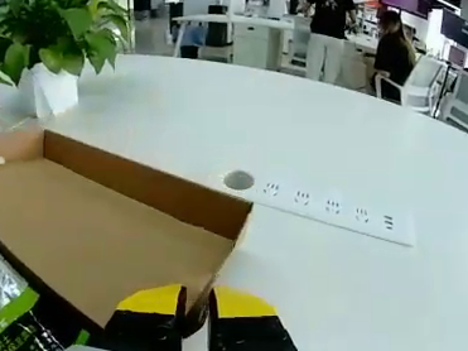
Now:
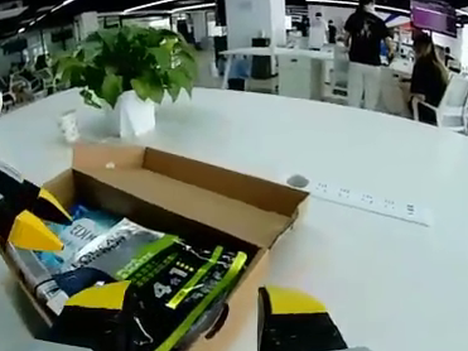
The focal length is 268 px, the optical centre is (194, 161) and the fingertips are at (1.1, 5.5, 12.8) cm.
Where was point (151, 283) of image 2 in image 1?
out of view
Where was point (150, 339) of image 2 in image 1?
out of view
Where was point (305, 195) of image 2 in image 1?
[250, 206]
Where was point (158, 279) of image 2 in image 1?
out of view
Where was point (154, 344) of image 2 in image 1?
out of view
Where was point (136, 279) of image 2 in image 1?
out of view
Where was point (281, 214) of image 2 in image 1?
[217, 233]
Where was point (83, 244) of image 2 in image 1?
out of view
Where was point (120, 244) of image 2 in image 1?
out of view
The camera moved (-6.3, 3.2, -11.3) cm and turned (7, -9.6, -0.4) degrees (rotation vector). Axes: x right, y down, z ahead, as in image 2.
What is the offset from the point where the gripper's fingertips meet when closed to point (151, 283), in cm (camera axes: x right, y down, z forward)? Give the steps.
In image 1: out of view, so can't triangulate
Depth ≈ 19.8 cm
Right of the camera ≈ -3.5 cm
Down from the camera ≈ 9.8 cm
Offset = (right, down, depth) - fingertips = (-3.5, 9.8, 19.8) - (1.1, 5.5, 12.8) = (-4.6, 4.3, 7.0) cm
Between the fingers? no
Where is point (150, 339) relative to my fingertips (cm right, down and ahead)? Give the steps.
In image 1: out of view, so can't triangulate
Depth ≈ 15.0 cm
Right of the camera ≈ -3.0 cm
Down from the camera ≈ 11.9 cm
Offset = (right, down, depth) - fingertips = (-3.0, 11.9, 15.0) - (1.1, 5.5, 12.8) = (-4.1, 6.4, 2.2) cm
Between the fingers? no
